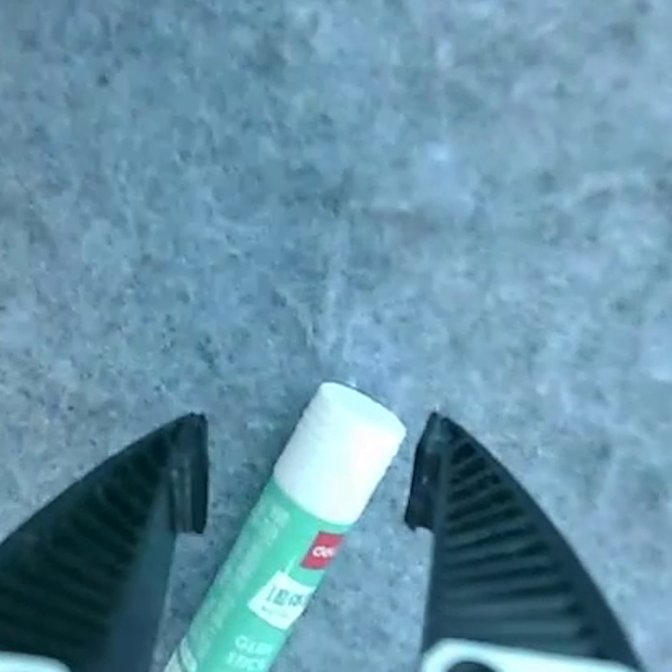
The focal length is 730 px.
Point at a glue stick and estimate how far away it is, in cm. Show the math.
Pixel: (282, 562)
Endpoints: (241, 530), (323, 576)
Size in the image = sqrt((323 - 241)**2 + (576 - 530)**2) = 94 px
Actual size ~ 1.9 cm
Distance from the camera = focal length * actual size / size in the image = 730 * 1.9 / 94 = 14.8 cm
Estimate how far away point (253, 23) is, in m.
0.149
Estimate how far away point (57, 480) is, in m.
0.169
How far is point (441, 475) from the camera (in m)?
0.113
